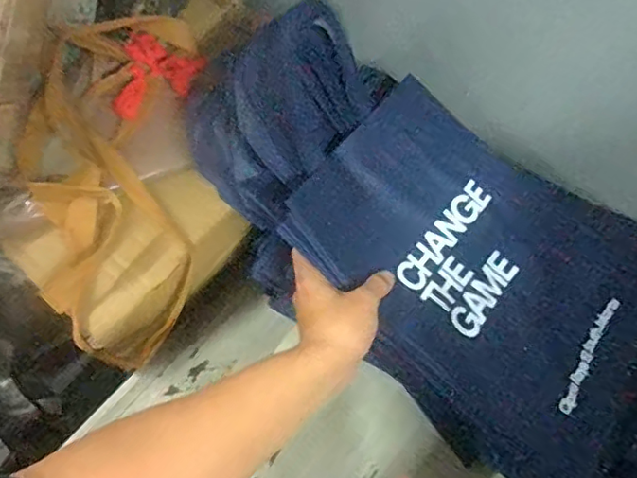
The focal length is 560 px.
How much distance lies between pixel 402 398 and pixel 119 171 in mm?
402

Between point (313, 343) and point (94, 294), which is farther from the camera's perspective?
point (94, 294)

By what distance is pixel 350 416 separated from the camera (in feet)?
2.098

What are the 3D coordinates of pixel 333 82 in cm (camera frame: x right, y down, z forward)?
(1.4, -15.6, 55.8)

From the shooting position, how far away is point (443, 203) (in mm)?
594

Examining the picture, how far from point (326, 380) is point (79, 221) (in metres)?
0.282

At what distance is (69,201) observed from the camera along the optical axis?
521 mm

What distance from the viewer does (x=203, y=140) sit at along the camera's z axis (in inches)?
21.38

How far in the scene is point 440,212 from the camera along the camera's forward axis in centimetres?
59.1

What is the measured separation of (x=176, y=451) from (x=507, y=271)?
1.226 feet

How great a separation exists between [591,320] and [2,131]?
1.968ft

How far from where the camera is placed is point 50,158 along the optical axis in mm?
543

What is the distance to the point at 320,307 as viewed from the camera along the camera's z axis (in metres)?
0.472

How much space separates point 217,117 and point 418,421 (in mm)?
403

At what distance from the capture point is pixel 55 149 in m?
0.546

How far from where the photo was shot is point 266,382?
0.416m

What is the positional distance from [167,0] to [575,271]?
52.5 cm

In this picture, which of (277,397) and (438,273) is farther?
(438,273)

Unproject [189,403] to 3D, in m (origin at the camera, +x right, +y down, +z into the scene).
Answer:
(-0.092, 0.117, 0.389)

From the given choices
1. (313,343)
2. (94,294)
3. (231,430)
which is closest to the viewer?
(231,430)

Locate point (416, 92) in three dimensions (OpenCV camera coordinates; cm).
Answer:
(10.3, -15.7, 61.2)

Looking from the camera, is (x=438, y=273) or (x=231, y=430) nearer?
(x=231, y=430)

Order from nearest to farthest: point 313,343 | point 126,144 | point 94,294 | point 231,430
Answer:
point 231,430
point 313,343
point 94,294
point 126,144
